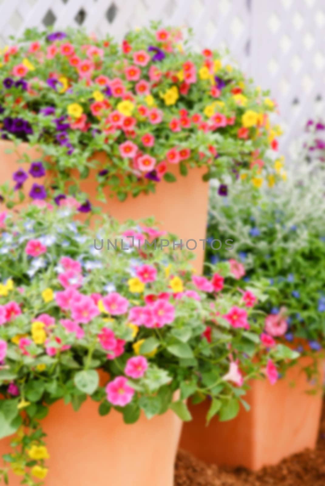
How far should the jaws open to grab the pink petunia flower @ (119, 391)?
0.05 m
what is distance between the second terracotta planter @ (261, 424) and the pink petunia flower @ (119, 391)
0.88 m
